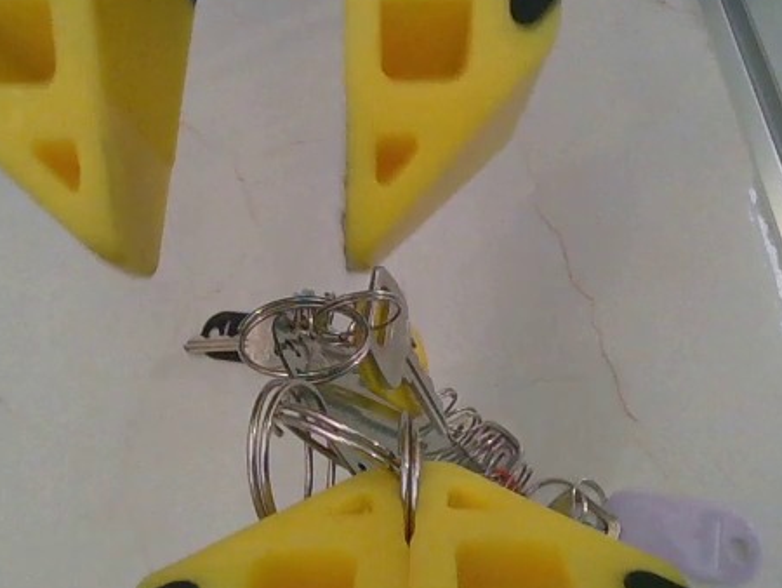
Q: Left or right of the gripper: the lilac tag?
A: right
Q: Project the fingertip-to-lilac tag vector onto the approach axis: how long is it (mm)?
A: 89
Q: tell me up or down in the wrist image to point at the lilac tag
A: down
